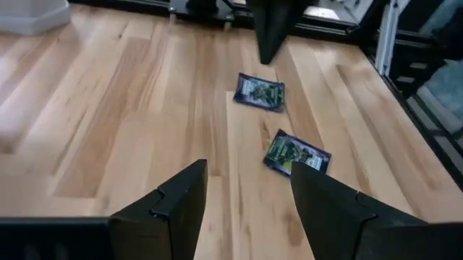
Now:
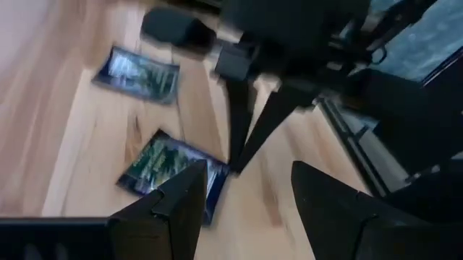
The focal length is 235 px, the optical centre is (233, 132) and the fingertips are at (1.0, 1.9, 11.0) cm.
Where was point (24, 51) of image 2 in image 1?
[195, 84]
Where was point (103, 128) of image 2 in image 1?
[246, 129]
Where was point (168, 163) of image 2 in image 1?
[290, 151]
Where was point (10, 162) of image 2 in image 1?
[208, 151]
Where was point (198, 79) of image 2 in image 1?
[298, 91]
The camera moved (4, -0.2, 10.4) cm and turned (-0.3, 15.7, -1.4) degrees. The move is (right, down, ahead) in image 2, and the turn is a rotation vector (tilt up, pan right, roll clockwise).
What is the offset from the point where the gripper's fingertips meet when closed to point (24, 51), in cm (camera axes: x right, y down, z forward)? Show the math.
In image 1: (195, 84)
Lens distortion: small
Without the rotation = (195, 84) rotated by (0.3, -15.7, 1.4) degrees = (125, 77)
Disparity in x = 125 − 24 = 101 px
Pixels from centre = 125 − 233 = -108 px
Depth = (focal length × move right − pixels from centre × move ahead) ÷ disparity = (235 × 4 − (-108) × 10.4) ÷ 101 = (940 − (-1123.2)) ÷ 101 = 2063.2 ÷ 101 = 20.4 cm
Right of the camera ≈ -18.3 cm
Down from the camera ≈ -7.1 cm
Offset = (right, down, depth) − fingertips = (-18.3, -7.1, 20.4) − (1.0, 1.9, 11.0) = (-19.3, -9.0, 9.4) cm
If I closed now, would that point be between the fingertips? no
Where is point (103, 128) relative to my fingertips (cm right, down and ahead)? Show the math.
In image 1: (246, 129)
Lens distortion: small
Without the rotation = (246, 129) rotated by (0.3, -15.7, 1.4) degrees = (181, 127)
Disparity in x = 181 − 103 = 78 px
Pixels from centre = 181 − 233 = -52 px
Depth = (focal length × move right − pixels from centre × move ahead) ÷ disparity = (235 × 4 − (-52) × 10.4) ÷ 78 = (940 − (-540.8)) ÷ 78 = 1480.8 ÷ 78 = 19.0 cm
Right of the camera = (x − centre x) × depth ÷ focal length = (103 − 233) × 19.0 ÷ 235 = -10.5 cm
Down from the camera = (y − centre y) × depth ÷ focal length = (128 − 132) × 19.0 ÷ 235 = -0.3 cm
Offset = (right, down, depth) − fingertips = (-10.5, -0.3, 19.0) − (1.0, 1.9, 11.0) = (-11.5, -2.2, 8.0) cm
If I closed now, would that point be between the fingertips? no
